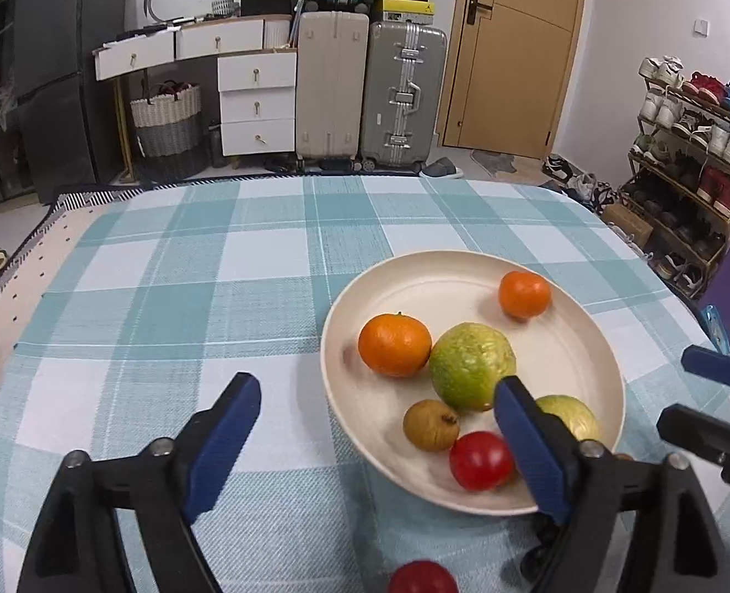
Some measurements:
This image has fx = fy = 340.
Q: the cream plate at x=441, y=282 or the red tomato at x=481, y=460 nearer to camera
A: The red tomato
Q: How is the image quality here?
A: Evenly lit but slightly soft.
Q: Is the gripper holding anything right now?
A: No, its fingers are spread apart with nothing held between them.
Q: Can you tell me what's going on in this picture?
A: A gripper with blue-padded fingers reaches over a table with a checked cloth and a pale plate of round fruits, with suitcases, drawers, a door and a shoe rack in the room behind.
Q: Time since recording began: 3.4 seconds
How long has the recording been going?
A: It has been going for 3.4 seconds.
